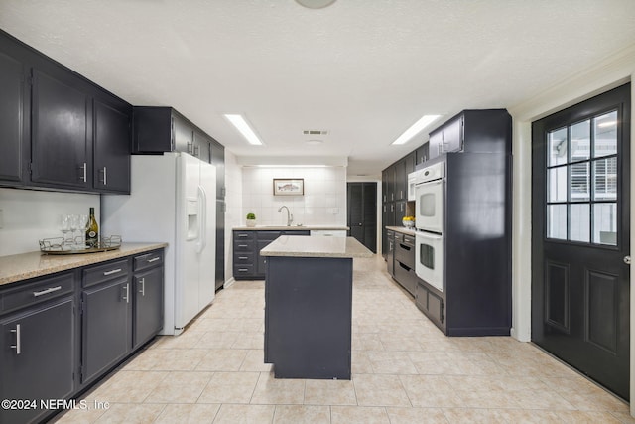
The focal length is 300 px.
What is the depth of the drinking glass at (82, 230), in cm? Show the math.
Opposite edges: (83, 214), (81, 248)
Real size ≈ 26.9 cm
Size in pixels = sqrt((83 - 81)^2 + (248 - 214)^2) = 34 px
Depth = focal length * real size / size in pixels = 300 * 26.9 / 34 = 237.4 cm
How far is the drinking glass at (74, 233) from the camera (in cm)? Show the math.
Opposite edges: (74, 214), (73, 247)
Real size ≈ 24.6 cm
Size in pixels = sqrt((74 - 73)^2 + (247 - 214)^2) = 33 px
Depth = focal length * real size / size in pixels = 300 * 24.6 / 33 = 223.6 cm
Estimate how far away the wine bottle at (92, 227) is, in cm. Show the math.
Opposite edges: (93, 206), (91, 247)
Real size ≈ 34.3 cm
Size in pixels = sqrt((93 - 91)^2 + (247 - 206)^2) = 41 px
Depth = focal length * real size / size in pixels = 300 * 34.3 / 41 = 251.0 cm
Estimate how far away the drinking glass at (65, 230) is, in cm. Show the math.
Opposite edges: (64, 215), (65, 242)
Real size ≈ 20.6 cm
Size in pixels = sqrt((65 - 64)^2 + (242 - 215)^2) = 27 px
Depth = focal length * real size / size in pixels = 300 * 20.6 / 27 = 228.9 cm
